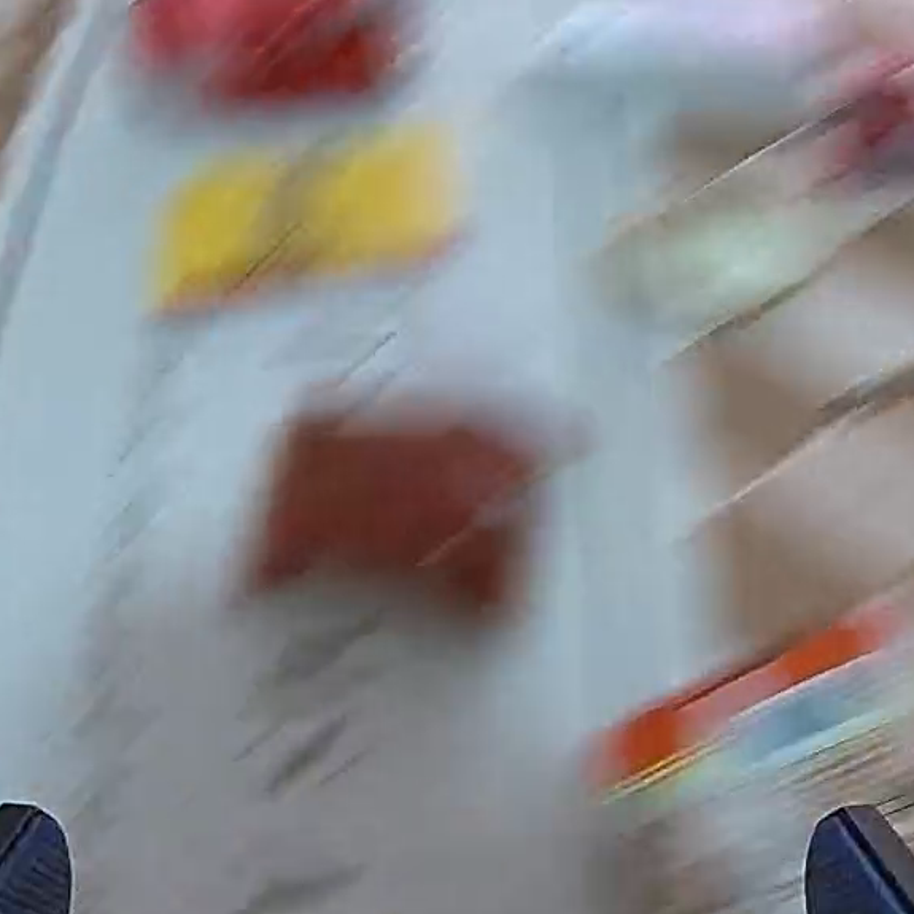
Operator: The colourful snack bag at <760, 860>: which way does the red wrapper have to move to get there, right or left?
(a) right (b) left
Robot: (a)
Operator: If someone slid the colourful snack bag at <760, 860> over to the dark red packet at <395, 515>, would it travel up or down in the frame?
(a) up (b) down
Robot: (a)
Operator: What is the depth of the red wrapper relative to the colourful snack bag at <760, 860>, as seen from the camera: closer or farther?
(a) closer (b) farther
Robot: (b)
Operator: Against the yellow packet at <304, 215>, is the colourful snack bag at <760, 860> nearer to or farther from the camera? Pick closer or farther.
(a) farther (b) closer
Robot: (b)
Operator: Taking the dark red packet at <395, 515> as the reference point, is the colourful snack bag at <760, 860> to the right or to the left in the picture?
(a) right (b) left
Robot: (a)
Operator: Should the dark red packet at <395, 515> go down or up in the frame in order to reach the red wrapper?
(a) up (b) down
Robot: (a)
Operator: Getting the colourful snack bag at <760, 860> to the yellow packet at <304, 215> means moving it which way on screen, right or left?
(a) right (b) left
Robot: (b)
